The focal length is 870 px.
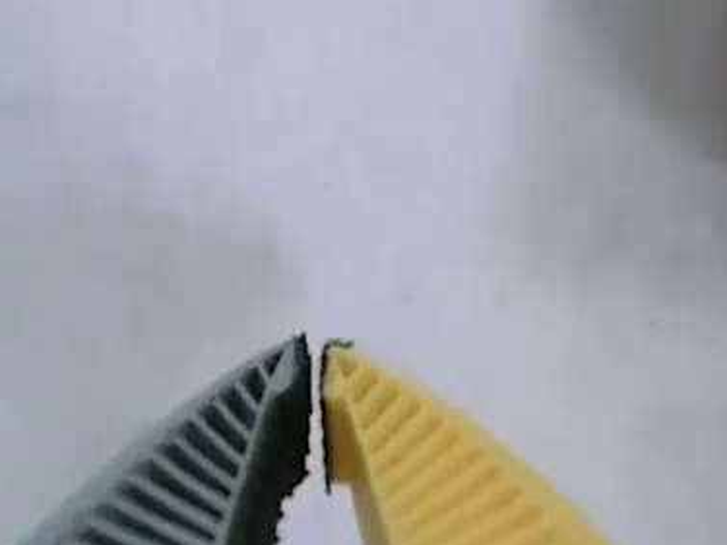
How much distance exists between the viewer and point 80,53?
171mm

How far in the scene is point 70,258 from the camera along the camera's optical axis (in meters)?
0.169

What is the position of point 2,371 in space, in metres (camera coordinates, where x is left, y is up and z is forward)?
(0.068, -0.019, 0.169)

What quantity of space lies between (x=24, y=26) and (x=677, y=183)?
130mm

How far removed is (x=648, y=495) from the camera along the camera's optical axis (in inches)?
6.28

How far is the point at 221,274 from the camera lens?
0.546 feet

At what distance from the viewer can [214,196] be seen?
0.167 m

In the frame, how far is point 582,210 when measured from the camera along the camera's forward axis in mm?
162

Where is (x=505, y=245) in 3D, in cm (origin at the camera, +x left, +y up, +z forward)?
(-2.6, 0.5, 16.3)

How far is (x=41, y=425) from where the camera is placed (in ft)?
0.551

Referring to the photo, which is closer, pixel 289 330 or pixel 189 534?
pixel 189 534

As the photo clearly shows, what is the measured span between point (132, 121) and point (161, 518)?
9.5 centimetres

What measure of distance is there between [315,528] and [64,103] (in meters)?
0.094

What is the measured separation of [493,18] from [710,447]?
0.088 meters

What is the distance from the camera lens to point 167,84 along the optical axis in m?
0.169

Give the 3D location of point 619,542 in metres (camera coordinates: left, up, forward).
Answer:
(-0.046, -0.048, 0.160)

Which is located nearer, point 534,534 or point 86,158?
point 534,534

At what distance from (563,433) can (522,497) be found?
6.3cm

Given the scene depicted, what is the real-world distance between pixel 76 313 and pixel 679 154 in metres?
0.117

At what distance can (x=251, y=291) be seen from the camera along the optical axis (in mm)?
166
